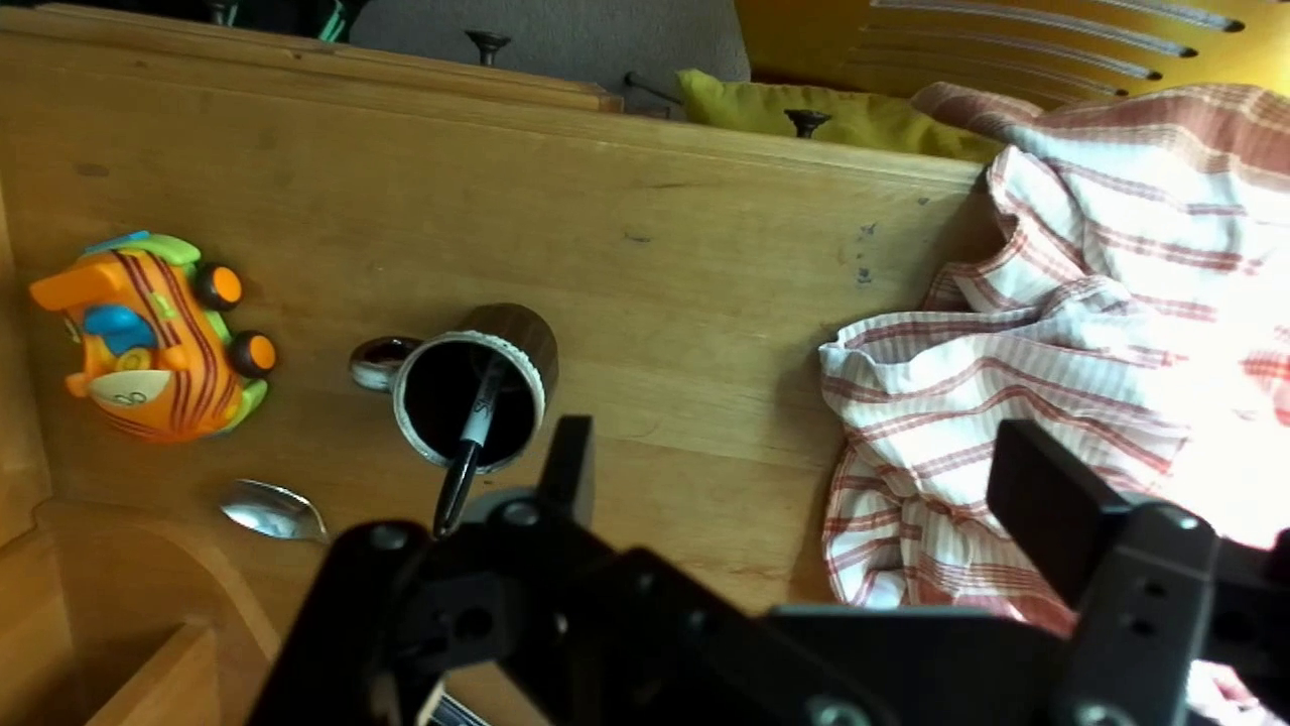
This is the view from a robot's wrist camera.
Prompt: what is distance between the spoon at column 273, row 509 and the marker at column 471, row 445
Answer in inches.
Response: 7.6in.

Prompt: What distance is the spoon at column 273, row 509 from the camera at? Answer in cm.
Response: 47.8cm.

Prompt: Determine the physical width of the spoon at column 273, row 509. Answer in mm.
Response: 35mm.

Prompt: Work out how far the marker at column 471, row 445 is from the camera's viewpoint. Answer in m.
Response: 0.371m.

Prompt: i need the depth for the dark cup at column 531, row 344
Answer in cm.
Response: 38.2cm.

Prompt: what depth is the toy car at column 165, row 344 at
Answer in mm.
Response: 402mm.

